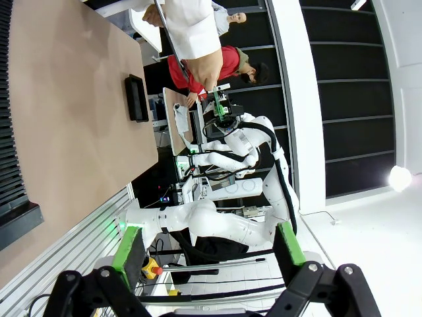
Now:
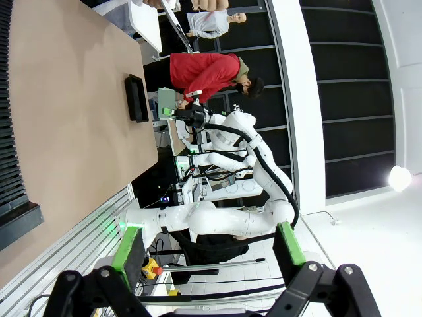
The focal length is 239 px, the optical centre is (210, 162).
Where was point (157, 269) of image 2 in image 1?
[157, 269]
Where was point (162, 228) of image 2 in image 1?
[162, 228]
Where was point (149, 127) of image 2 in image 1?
[149, 127]
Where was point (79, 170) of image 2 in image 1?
[79, 170]
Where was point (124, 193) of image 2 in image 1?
[124, 193]
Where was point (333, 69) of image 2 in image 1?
[333, 68]
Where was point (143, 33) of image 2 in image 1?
[143, 33]
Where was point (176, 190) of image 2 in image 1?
[176, 190]
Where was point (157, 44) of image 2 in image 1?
[157, 44]
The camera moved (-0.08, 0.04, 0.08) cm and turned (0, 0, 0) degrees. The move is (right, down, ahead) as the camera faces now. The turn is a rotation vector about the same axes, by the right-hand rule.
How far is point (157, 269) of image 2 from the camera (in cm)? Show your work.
Same point in image 1: (157, 269)
Lens distortion: too large to triangulate
Estimated depth ≈ 103.7 cm
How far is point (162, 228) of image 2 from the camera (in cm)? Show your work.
Same point in image 1: (162, 228)
Lens distortion: small
Without the rotation = (162, 228) rotated by (0, 0, 0) degrees = (162, 228)
Shift in x = 162 − 162 = 0 px, too small to triangulate
Estimated depth ≈ 99.3 cm
